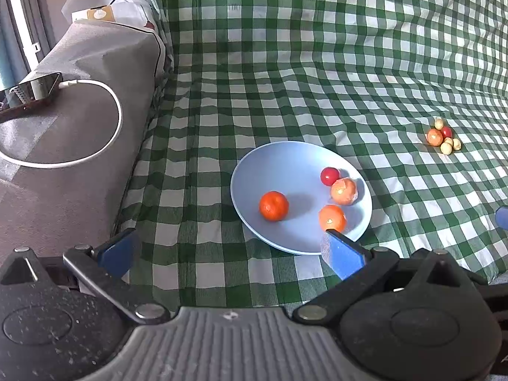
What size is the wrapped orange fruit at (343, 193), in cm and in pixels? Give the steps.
Actual span ≈ 3.6 cm
Endpoints: (342, 178), (345, 205)
Span in the image = √((345 - 342)² + (205 - 178)²) = 27 px
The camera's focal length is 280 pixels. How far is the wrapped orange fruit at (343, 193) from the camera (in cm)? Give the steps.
Distance = focal length × actual span / span in the image = 280 × 3.6 / 27 = 37.3 cm
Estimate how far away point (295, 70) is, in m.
0.607
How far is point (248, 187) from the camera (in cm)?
36.2
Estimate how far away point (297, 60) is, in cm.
62.4
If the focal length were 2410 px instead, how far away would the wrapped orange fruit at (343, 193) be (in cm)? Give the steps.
Distance = focal length × actual span / span in the image = 2410 × 3.6 / 27 = 321.3 cm
